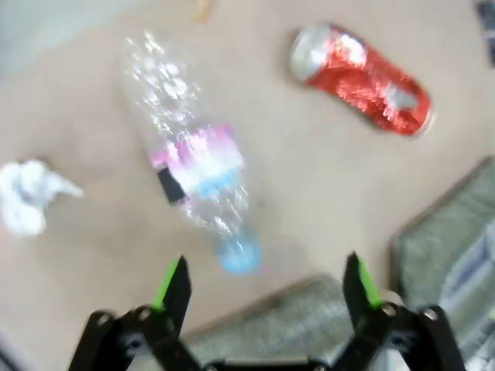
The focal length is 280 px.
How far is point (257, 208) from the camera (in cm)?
23.1
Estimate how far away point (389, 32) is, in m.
0.232
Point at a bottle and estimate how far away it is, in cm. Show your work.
Location: (196, 160)
Endpoints: (156, 170), (231, 135)
Span in pixels = sqrt((231 - 156)**2 + (170 - 135)**2) = 83 px
Physical span ~ 5.0 cm
Distance = focal length * physical span / span in pixels = 280 * 5.0 / 83 = 16.9 cm
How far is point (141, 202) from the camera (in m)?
0.205
